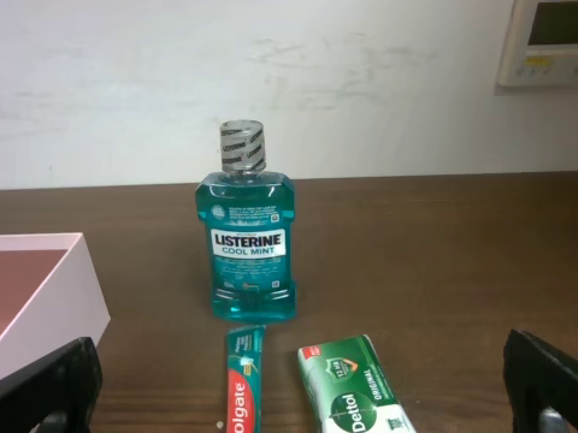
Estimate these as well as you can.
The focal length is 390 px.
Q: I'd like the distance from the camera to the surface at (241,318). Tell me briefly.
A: Looks like 34.3 cm.
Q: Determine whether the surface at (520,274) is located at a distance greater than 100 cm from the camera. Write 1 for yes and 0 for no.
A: 0
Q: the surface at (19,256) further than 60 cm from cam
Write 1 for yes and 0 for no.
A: 0
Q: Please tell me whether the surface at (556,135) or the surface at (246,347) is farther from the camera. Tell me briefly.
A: The surface at (556,135) sits farther back.
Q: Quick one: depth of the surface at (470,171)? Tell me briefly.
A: Depth: 64.7 cm.
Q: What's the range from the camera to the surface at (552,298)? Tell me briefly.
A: Close to 37.1 cm.
